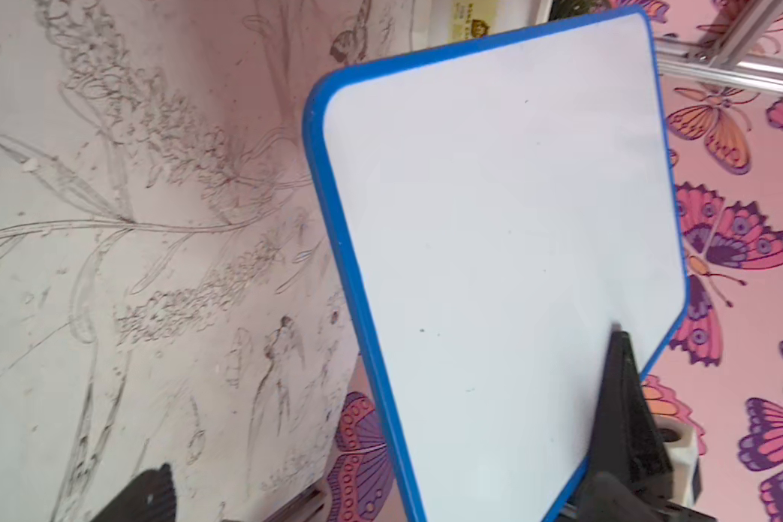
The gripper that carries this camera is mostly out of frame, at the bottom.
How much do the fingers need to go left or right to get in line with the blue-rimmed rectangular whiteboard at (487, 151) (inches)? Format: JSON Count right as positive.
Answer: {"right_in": 1.8}
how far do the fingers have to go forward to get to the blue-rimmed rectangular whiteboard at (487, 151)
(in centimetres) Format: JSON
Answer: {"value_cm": 14.1}
